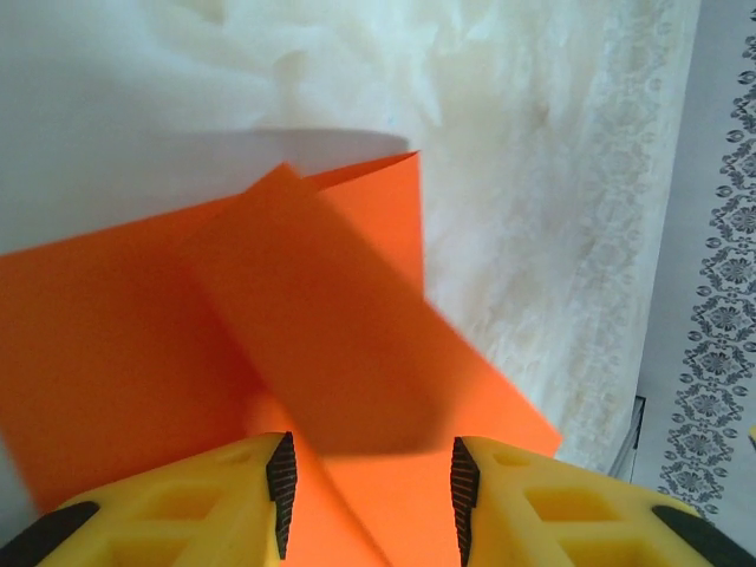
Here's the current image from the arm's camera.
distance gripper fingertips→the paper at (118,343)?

About 52 millimeters.

